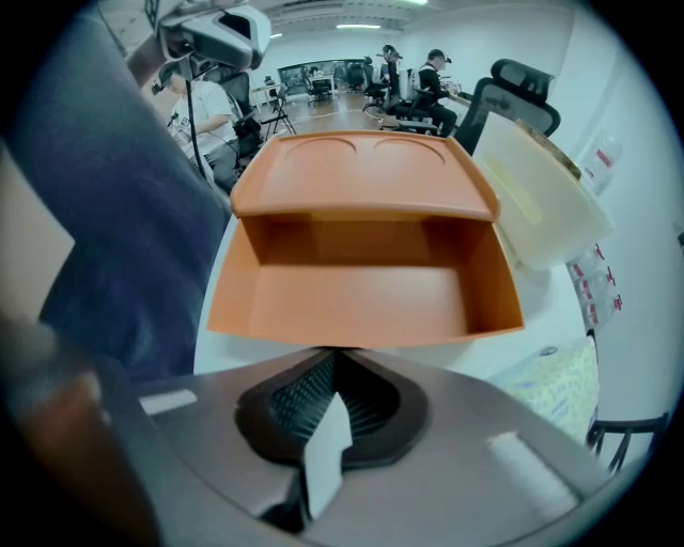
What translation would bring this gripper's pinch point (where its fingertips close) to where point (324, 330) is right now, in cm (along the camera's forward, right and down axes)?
(3.7, -1.0, 0.2)

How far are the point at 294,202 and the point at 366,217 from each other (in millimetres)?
82

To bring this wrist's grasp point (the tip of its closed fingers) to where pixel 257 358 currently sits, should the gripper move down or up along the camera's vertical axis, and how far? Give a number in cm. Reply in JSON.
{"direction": "down", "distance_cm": 3.1}

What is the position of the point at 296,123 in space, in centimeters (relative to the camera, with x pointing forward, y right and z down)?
(225.4, -83.2, -267.8)

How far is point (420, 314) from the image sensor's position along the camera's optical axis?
143 millimetres

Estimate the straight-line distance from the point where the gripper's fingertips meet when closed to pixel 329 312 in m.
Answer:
0.044

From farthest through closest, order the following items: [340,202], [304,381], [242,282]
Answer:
1. [242,282]
2. [340,202]
3. [304,381]

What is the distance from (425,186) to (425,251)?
0.067 meters

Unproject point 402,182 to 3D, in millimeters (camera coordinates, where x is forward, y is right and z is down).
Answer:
(128, 53, -79)

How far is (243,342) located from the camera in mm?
140

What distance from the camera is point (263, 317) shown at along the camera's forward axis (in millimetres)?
149

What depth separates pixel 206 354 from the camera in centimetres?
13.4

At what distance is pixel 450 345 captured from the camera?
124 mm

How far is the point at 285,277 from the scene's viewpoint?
0.160m

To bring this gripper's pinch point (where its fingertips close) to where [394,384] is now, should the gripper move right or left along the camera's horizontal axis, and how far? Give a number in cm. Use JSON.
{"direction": "right", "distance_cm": 2.9}

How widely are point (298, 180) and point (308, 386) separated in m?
0.160

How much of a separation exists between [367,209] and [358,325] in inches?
3.95

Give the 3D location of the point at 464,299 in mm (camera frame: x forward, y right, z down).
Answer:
(143, 126, 30)

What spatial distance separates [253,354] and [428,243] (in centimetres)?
21.3

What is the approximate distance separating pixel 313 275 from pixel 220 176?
49.05 inches

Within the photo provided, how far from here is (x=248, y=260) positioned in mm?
149

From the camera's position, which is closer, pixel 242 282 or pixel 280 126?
pixel 242 282

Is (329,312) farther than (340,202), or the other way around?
(329,312)

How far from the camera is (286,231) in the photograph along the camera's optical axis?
7.12 inches

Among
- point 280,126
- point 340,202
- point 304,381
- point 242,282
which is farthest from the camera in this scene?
point 280,126

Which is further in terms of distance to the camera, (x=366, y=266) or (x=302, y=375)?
(x=366, y=266)

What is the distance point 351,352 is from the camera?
96 millimetres
